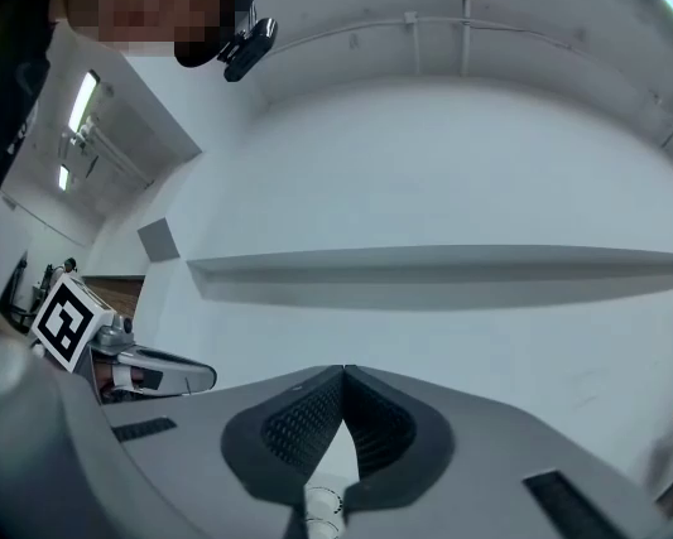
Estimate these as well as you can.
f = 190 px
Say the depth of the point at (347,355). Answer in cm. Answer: 57.7 cm.
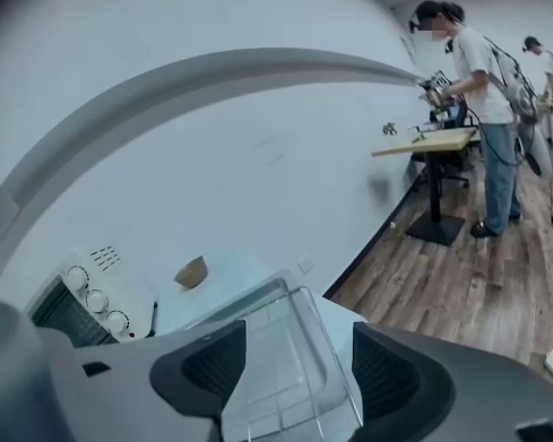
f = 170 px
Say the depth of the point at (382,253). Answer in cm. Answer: 109.6 cm.
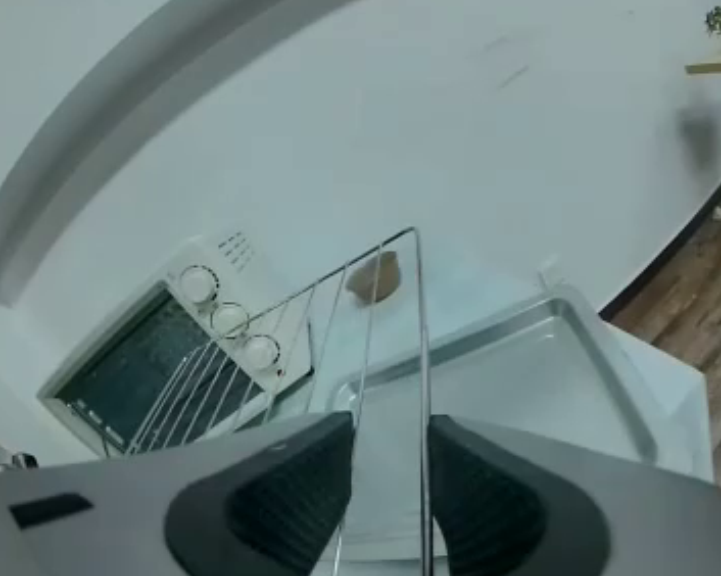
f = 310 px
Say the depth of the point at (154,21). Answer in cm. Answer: 43.5 cm.
